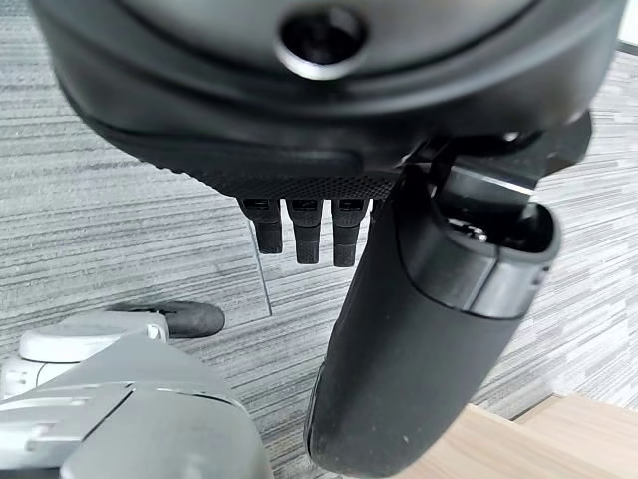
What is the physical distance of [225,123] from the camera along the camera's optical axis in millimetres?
49

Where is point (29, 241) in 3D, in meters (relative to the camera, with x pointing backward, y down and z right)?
(-0.460, -0.013, -0.463)

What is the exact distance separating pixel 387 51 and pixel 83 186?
0.61 metres

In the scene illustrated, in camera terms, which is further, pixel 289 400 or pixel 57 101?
pixel 289 400

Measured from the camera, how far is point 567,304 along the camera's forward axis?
1.05m

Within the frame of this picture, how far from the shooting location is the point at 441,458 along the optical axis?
0.40 m

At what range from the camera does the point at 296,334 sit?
635 mm

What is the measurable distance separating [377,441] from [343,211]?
84 mm

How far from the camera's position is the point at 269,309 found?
2.011 feet

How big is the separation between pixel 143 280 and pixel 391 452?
55.5 centimetres

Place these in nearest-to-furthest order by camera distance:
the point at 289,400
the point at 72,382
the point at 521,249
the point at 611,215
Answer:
the point at 521,249 < the point at 72,382 < the point at 289,400 < the point at 611,215

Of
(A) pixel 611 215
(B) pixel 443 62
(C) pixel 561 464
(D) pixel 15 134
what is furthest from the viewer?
(A) pixel 611 215

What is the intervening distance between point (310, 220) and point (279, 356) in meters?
0.53

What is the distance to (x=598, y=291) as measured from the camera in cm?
114.9

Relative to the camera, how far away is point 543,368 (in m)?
0.98

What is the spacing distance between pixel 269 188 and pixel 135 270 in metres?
0.53

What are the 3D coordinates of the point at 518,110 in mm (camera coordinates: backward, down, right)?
(-45, -20, 27)

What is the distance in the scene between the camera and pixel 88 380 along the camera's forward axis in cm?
14.7

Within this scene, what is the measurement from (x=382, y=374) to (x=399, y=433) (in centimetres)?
2.1

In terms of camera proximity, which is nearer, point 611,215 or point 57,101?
point 57,101

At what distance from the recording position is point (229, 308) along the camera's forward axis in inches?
22.85

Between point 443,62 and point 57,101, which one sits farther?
point 57,101

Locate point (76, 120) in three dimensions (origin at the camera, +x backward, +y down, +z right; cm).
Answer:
(-48.9, -20.9, -41.4)
